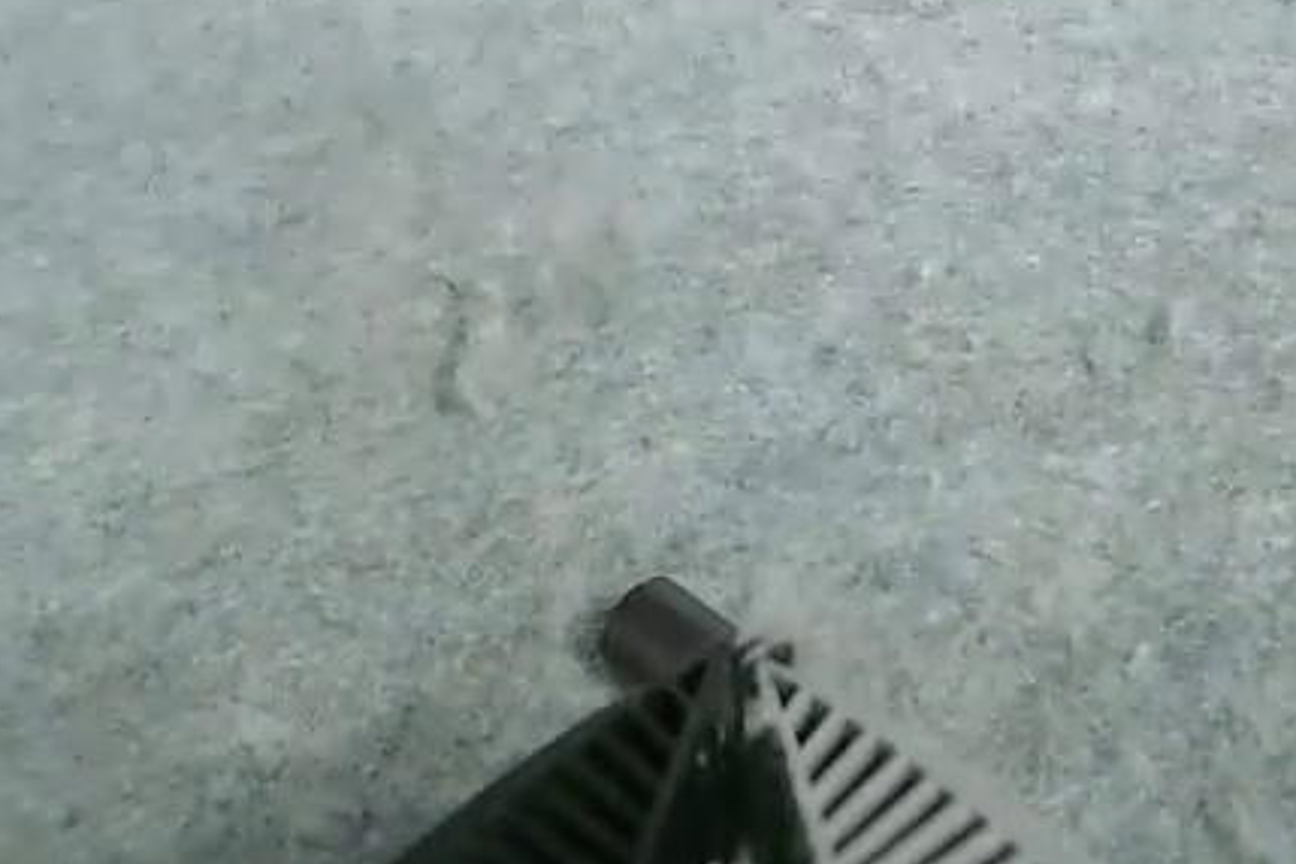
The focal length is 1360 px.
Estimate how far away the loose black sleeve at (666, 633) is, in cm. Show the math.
Actual size ~ 1.9 cm
Edge pixels: (608, 671), (707, 607)
Size in the image = sqrt((707 - 608)**2 + (671 - 607)**2) = 118 px
Distance from the camera = focal length * actual size / size in the image = 1360 * 1.9 / 118 = 21.9 cm
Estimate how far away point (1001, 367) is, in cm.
27.3
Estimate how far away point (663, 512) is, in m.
0.250
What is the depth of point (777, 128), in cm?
33.4
